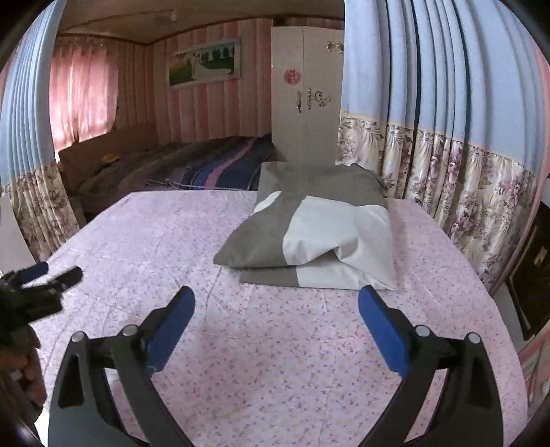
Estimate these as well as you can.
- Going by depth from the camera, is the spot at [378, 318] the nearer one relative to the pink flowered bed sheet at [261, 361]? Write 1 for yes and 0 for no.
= 1
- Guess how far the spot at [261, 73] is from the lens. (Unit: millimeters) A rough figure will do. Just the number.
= 2530
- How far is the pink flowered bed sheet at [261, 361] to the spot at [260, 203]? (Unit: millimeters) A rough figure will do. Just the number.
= 293
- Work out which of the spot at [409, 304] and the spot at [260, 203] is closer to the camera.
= spot at [409, 304]
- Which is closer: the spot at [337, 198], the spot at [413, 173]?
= spot at [337, 198]
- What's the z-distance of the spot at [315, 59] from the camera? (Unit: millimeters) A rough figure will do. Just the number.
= 1941
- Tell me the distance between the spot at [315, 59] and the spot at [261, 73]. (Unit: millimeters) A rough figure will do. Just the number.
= 946
